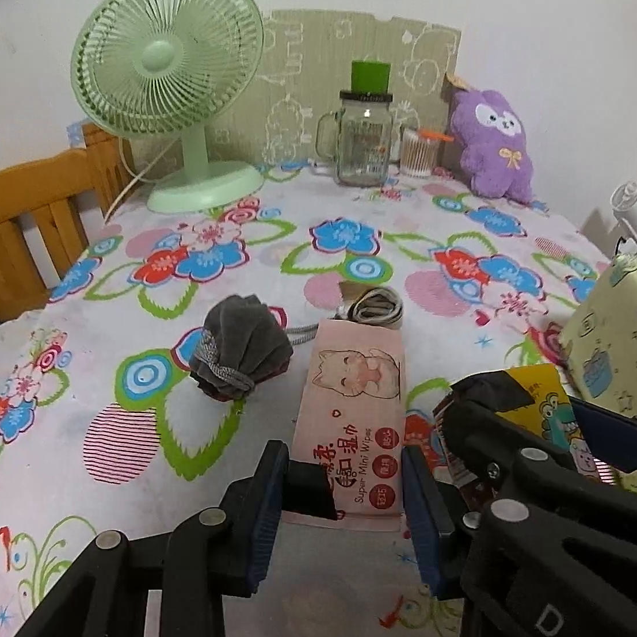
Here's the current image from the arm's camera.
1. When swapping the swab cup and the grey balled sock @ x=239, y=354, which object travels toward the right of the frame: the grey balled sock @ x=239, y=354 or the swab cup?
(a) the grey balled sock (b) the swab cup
a
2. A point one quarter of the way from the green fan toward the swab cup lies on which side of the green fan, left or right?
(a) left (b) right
b
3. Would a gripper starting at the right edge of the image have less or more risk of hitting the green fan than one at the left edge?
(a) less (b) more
a
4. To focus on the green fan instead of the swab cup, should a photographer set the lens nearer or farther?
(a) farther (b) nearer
b
